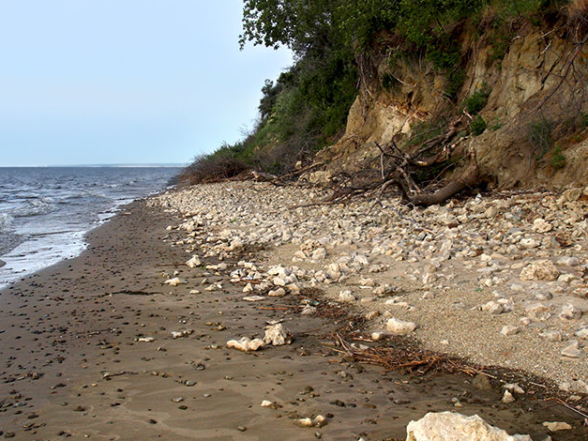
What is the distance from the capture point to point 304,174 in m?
22.8

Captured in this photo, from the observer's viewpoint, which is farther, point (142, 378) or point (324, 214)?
point (324, 214)

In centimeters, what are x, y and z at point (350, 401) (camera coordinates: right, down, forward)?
(40, 128, 421)

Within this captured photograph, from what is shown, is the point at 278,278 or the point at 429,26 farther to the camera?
the point at 429,26

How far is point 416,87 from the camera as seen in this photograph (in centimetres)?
1857

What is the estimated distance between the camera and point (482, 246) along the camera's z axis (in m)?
7.95

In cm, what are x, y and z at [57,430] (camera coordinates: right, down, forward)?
(-159, 141, 407)

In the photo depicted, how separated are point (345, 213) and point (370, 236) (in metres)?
3.24

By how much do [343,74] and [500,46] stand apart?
1115 centimetres

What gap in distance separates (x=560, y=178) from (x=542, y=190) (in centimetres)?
43

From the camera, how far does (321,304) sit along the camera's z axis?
22.0ft

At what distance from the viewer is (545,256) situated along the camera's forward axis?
284 inches

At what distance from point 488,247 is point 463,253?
0.45m

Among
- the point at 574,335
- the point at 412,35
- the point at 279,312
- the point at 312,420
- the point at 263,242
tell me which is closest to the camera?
the point at 312,420

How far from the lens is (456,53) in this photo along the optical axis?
661 inches

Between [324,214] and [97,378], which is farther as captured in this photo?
[324,214]

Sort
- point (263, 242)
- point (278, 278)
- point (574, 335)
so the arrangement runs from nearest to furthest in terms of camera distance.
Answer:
point (574, 335)
point (278, 278)
point (263, 242)

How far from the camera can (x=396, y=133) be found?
1887 cm

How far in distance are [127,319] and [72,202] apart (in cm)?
2675

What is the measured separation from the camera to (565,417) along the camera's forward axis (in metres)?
3.76

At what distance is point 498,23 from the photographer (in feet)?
48.4

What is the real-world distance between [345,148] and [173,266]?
528 inches

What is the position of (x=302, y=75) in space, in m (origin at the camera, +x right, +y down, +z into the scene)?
(0.42, -6.69, 27.95)
